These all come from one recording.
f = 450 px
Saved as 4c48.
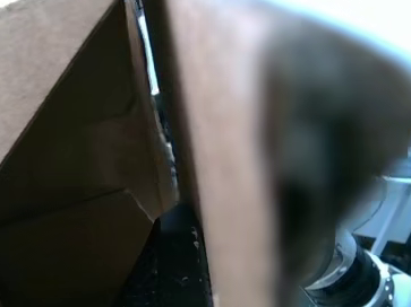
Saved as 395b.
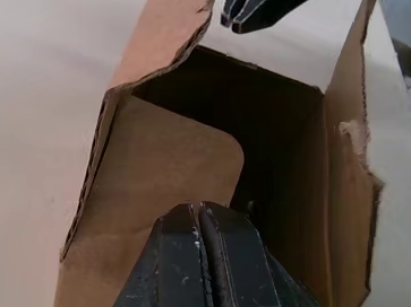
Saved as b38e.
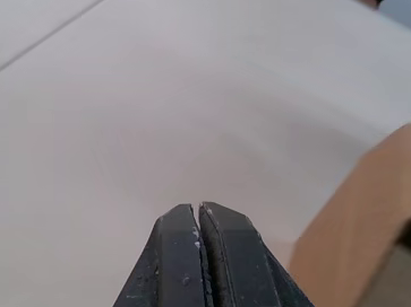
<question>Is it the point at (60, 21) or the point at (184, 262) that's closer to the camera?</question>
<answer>the point at (184, 262)</answer>
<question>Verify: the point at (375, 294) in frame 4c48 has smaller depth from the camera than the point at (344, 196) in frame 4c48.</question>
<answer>nope</answer>
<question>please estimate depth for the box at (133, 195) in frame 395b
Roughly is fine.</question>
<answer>0.11 m</answer>
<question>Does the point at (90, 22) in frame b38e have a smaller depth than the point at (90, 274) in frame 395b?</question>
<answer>nope</answer>
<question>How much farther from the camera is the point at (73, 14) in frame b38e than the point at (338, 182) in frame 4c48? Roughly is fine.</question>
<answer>0.30 m</answer>
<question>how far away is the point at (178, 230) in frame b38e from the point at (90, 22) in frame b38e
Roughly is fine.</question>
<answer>0.32 m</answer>
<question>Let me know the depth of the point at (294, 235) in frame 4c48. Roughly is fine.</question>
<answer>0.06 m</answer>
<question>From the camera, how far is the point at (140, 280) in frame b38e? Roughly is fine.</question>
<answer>0.07 m</answer>
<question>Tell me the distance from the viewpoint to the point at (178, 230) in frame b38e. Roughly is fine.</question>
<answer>0.08 m</answer>
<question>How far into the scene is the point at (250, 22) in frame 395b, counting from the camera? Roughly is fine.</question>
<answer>0.14 m</answer>
